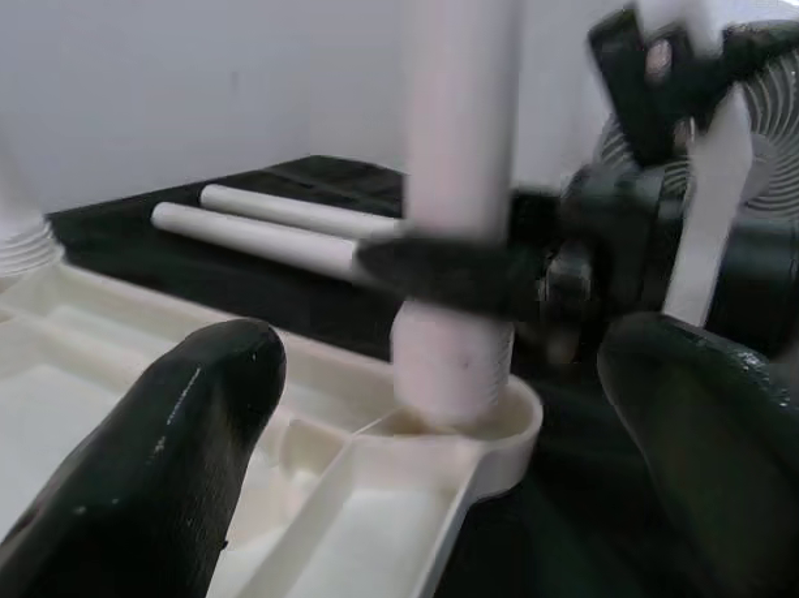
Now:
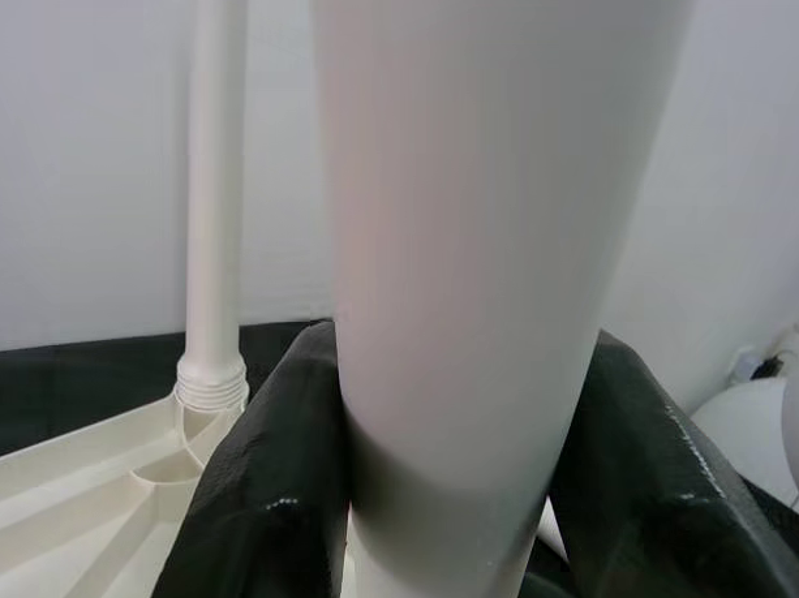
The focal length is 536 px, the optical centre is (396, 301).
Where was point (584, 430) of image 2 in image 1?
on the gripper
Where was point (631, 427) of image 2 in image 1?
on the gripper
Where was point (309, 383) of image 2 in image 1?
on the gripper
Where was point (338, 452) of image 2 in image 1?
on the gripper
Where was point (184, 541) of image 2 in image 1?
on the gripper
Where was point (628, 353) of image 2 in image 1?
on the gripper
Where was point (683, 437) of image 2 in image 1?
on the gripper
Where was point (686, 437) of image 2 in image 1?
on the gripper
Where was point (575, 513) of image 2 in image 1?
on the gripper
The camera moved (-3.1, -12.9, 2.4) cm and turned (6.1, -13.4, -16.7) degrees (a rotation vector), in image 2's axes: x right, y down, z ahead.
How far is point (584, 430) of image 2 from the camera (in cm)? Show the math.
Match in image 1: it moves with the camera, so can't triangulate
Depth by eye ≈ 6.5 cm
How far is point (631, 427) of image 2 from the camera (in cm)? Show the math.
Match in image 1: it moves with the camera, so can't triangulate
Depth by eye ≈ 6.0 cm
